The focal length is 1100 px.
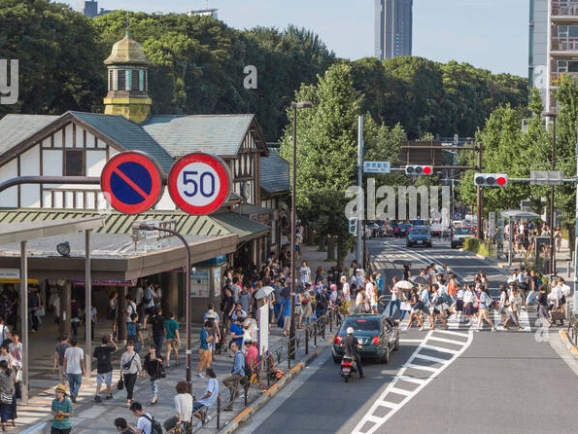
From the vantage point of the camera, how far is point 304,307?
1531 inches

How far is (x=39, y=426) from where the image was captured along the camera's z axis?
16.2 meters

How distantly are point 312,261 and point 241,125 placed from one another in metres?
16.7

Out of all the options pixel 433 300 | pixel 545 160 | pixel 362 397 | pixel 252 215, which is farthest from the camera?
pixel 545 160

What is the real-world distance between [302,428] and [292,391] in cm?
468

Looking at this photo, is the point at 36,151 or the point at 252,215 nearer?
the point at 36,151

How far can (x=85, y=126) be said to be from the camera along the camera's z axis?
41.6 m

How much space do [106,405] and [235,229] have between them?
16226 mm

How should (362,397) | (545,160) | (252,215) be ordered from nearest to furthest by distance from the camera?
(362,397) → (252,215) → (545,160)

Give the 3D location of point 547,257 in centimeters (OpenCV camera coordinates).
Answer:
(1470, 229, 6163)

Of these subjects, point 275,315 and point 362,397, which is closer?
point 362,397

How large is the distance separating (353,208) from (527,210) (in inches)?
598

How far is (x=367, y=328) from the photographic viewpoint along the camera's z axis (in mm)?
32376

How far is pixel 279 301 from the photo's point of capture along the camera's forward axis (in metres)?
40.1

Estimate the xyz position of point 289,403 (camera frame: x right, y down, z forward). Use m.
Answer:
(0.00, 4.62, 27.33)

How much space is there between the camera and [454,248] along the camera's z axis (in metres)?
75.9

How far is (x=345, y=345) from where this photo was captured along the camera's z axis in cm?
3001

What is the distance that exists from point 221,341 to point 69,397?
37.1 feet

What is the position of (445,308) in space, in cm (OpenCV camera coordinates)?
(588, 346, 4104)

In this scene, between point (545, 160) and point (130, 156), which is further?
point (545, 160)

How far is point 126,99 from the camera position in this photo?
53.9 m

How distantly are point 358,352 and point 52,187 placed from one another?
1727 centimetres

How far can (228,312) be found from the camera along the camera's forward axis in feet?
124
